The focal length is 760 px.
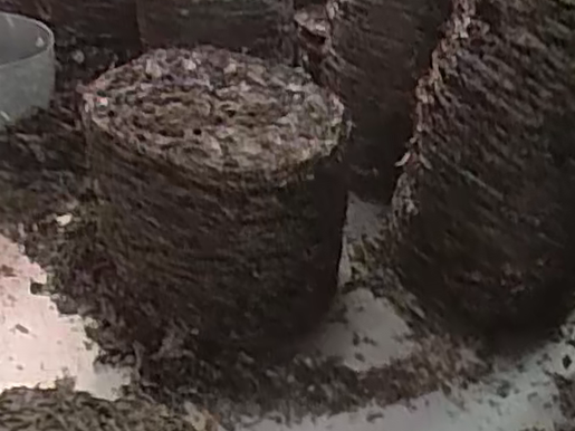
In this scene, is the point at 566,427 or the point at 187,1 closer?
the point at 566,427

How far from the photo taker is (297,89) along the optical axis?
0.621m

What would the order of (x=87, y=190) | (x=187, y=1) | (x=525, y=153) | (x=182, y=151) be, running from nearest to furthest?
1. (x=182, y=151)
2. (x=525, y=153)
3. (x=87, y=190)
4. (x=187, y=1)

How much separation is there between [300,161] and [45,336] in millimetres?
256

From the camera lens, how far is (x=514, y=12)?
540mm

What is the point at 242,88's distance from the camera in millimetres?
613

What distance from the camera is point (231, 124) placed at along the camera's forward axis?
1.841 feet

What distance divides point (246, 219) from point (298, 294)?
0.103m

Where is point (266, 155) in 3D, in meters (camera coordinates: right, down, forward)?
(-0.015, -0.042, 0.529)

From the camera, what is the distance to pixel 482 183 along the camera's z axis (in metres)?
0.612

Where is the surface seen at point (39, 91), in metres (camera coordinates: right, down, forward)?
(-0.272, -0.137, 0.824)

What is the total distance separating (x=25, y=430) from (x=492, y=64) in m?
0.403

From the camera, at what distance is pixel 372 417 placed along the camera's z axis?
58.7 centimetres

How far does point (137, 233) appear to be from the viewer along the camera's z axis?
567 mm

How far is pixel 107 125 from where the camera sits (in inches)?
20.96

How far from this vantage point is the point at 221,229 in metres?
0.534

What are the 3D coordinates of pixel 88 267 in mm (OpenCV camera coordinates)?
(-175, 45, 665)

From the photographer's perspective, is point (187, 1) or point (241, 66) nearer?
point (241, 66)

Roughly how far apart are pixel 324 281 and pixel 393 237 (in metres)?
0.132

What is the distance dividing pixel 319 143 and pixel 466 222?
0.550 ft

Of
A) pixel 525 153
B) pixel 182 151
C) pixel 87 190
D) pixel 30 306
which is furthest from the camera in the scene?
pixel 87 190

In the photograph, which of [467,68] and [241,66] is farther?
[241,66]

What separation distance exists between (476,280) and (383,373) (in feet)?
0.383
